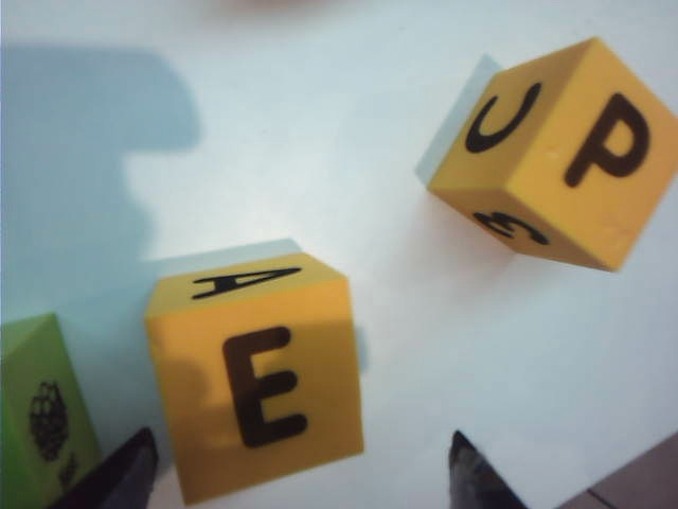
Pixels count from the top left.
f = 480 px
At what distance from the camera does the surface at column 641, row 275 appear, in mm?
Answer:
about 218 millimeters
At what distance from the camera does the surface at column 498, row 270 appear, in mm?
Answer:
about 196 millimeters
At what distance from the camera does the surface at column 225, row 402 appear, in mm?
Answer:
about 119 millimeters
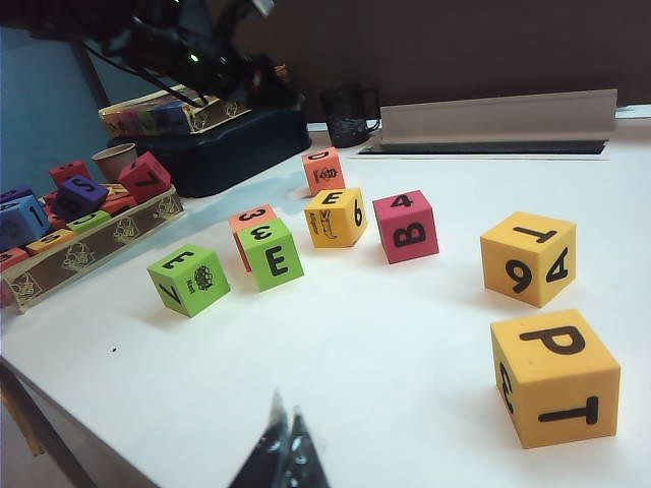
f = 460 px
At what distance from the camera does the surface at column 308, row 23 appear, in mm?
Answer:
about 877 millimeters
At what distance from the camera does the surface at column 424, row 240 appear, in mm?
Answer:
about 450 millimeters
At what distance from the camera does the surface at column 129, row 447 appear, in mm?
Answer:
about 326 millimeters
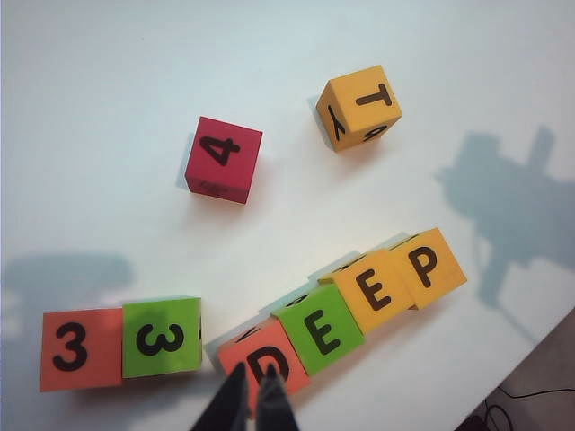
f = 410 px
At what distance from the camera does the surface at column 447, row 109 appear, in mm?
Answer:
about 420 millimeters
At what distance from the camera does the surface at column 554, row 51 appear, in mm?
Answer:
about 459 millimeters
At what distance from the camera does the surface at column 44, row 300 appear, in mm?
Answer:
about 322 millimeters
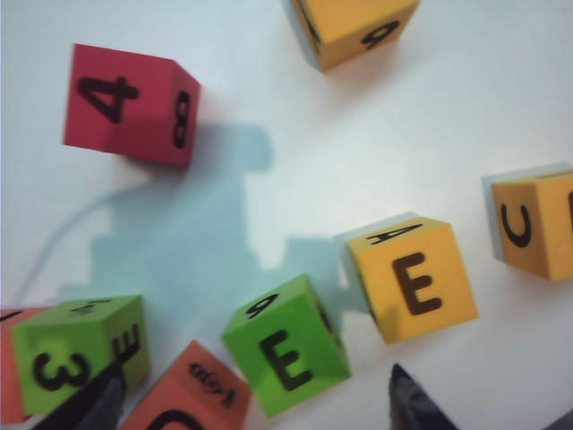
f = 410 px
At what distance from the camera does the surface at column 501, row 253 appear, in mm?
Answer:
about 251 millimeters
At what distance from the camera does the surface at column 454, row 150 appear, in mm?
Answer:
about 247 millimeters
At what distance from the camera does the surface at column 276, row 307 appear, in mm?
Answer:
about 210 millimeters
